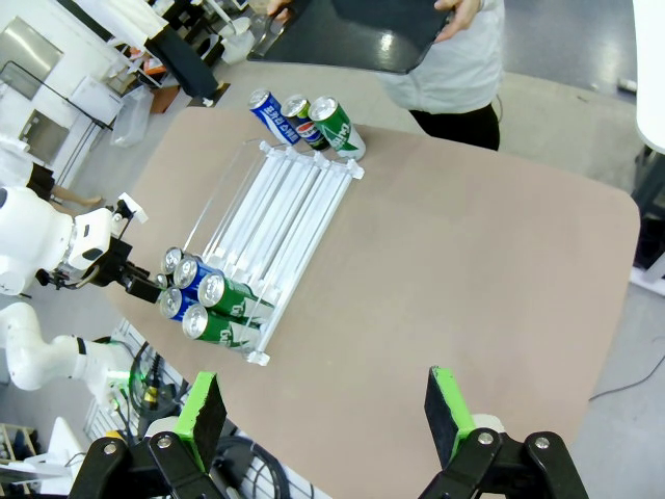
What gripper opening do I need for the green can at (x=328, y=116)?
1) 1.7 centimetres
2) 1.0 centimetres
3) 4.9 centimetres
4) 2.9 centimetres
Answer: 3
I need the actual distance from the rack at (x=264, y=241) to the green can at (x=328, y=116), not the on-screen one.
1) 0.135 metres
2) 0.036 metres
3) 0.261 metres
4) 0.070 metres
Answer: 3
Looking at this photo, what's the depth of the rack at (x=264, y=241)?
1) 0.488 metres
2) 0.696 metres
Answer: 2
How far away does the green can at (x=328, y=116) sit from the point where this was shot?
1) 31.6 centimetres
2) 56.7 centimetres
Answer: 2
